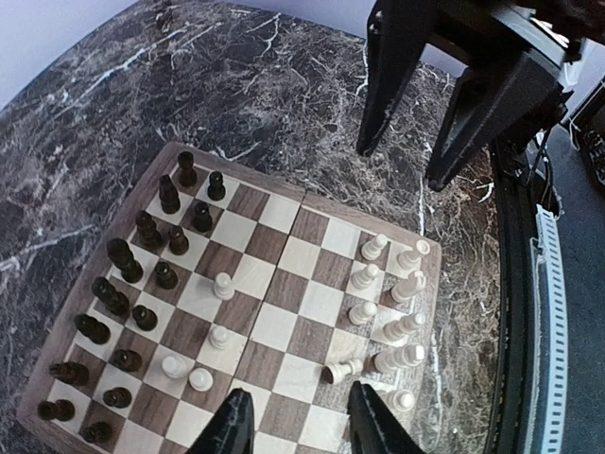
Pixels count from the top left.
Lining my fingers up with the white pawn at (372, 248) takes a sideways move of 61 mm to the right.
Projected onto the approach axis, the distance from the fingertips to the white pawn at (372, 248) comes to 172 mm.
Along the gripper's pointing direction, the checkered wooden board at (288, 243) lies ahead of the fingertips by 176 mm.
